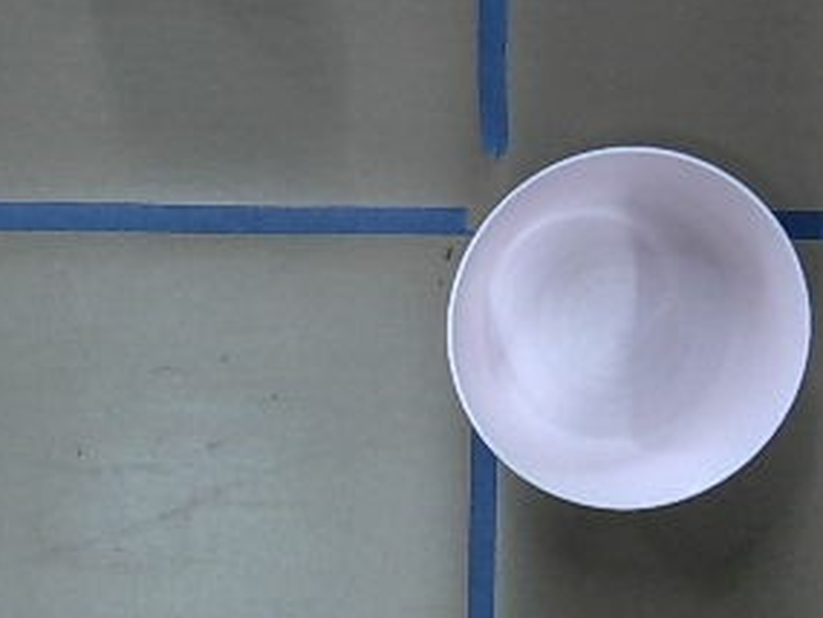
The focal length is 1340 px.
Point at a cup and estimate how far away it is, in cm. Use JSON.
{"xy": [630, 321], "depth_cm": 48.1}
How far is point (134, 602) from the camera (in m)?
0.507
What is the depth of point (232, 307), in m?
0.486
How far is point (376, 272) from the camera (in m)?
0.483
